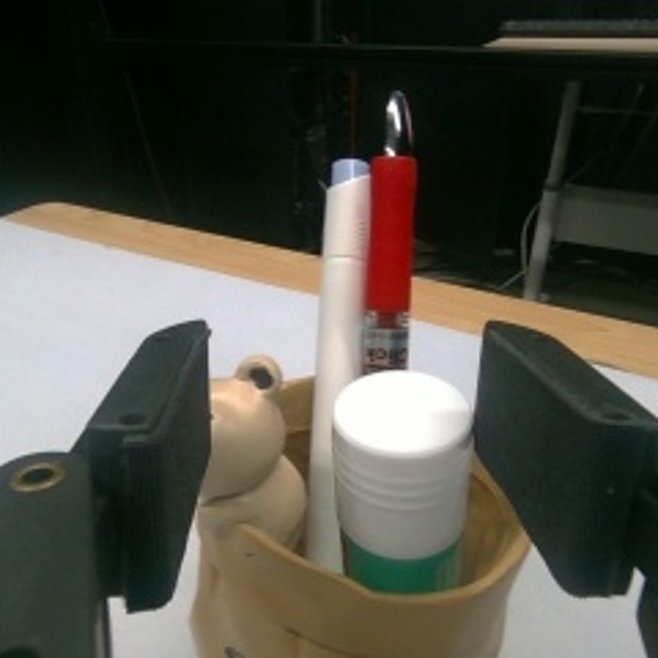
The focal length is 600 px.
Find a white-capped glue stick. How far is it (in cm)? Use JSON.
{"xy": [401, 472], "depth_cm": 9.0}
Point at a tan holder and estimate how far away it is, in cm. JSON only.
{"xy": [357, 590], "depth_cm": 10.9}
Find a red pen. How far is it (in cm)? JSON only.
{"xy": [390, 261], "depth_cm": 14.5}
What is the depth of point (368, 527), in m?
0.10
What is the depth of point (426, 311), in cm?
40.1
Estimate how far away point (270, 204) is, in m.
1.61
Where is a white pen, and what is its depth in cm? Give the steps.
Position in the image: (341, 330)
Edges: (317, 363), (361, 366)
Apparent span = sqrt((361 - 317)^2 + (366 - 363)^2) = 44 px
Physical span: about 1.1 cm
Distance = focal length * physical span / apparent span = 600 * 1.1 / 44 = 15.0 cm
